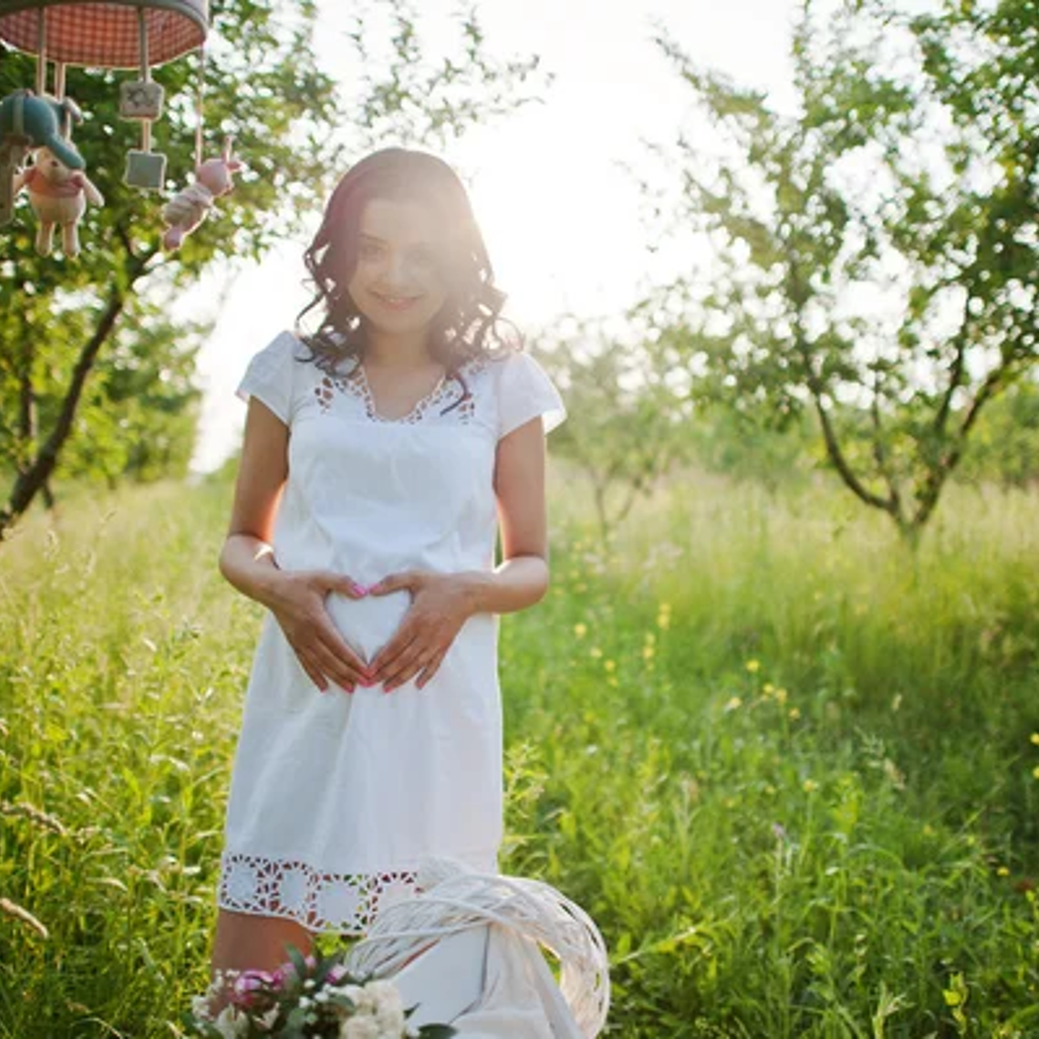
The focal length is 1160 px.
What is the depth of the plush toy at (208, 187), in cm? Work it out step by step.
Endpoints: (236, 158), (163, 245)
Real span ≈ 18.2 cm
Span in the image = √((236 − 163)² + (245 − 158)²) = 114 px
Depth = focal length × real span / span in the image = 1160 × 18.2 / 114 = 185.2 cm
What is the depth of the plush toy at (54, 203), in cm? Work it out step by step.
Endpoints: (30, 159), (103, 205)
Real span ≈ 13.1 cm
Span in the image = √((103 − 30)² + (205 − 159)²) = 86 px
Depth = focal length × real span / span in the image = 1160 × 13.1 / 86 = 176.7 cm
